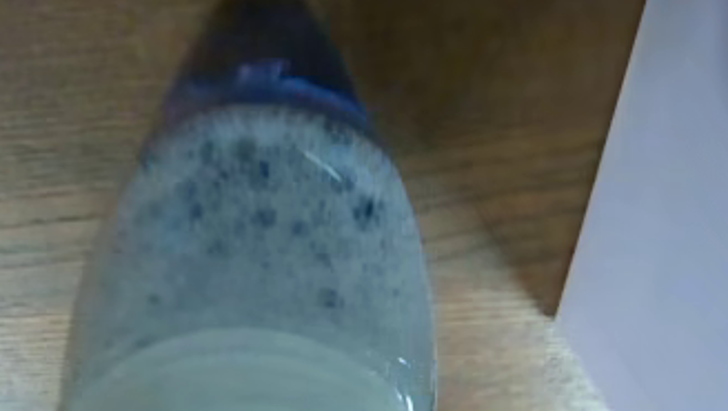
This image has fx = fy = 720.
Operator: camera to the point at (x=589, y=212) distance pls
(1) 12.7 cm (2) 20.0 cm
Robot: (2)
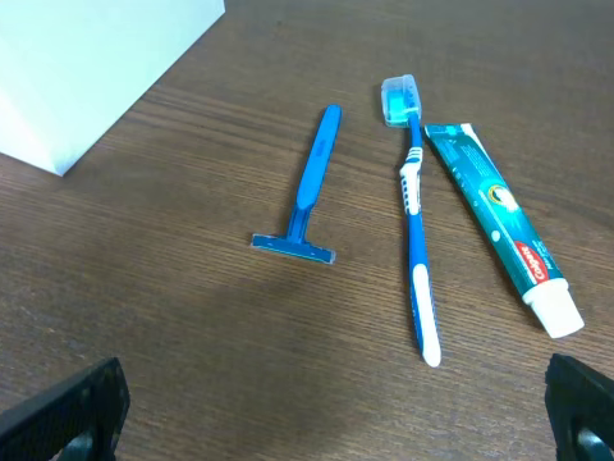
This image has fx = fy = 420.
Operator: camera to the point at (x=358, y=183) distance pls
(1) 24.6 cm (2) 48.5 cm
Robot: (1)
